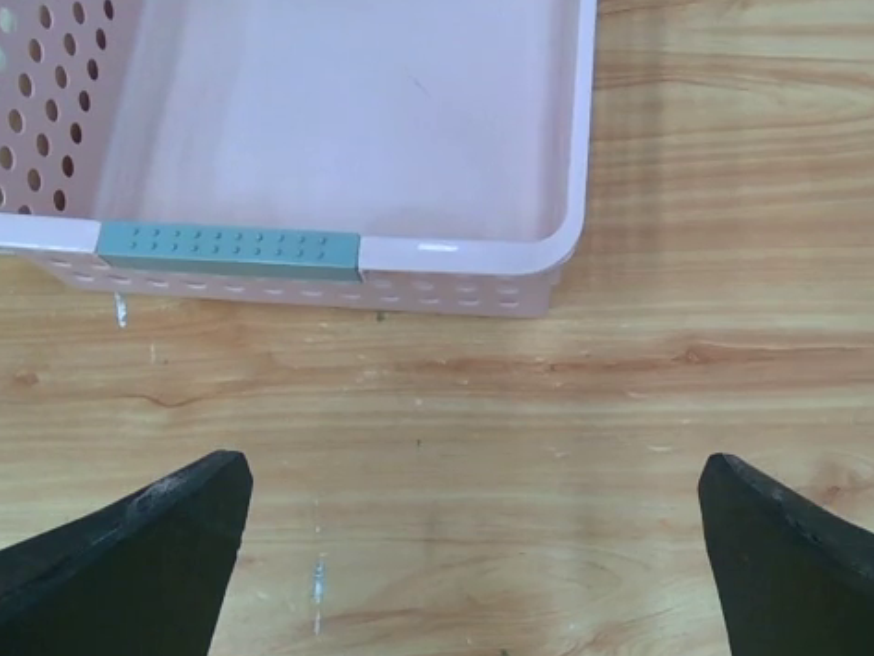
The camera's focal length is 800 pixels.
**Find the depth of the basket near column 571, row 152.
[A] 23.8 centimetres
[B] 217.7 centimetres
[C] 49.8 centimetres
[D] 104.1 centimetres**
[A] 23.8 centimetres

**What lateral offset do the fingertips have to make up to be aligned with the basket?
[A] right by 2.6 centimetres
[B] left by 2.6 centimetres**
[A] right by 2.6 centimetres

